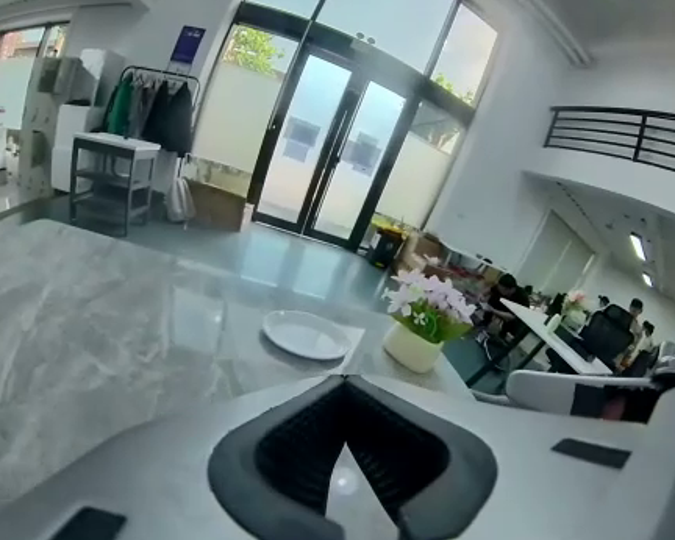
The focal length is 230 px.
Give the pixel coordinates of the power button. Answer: I can't find the power button in this picture.
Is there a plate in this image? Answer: yep
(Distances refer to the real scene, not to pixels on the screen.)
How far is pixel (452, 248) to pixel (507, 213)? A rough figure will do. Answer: I'd say 5 feet.
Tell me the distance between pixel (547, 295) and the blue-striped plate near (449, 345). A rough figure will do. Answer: I can't tell, because I don't see any blue-striped plate.
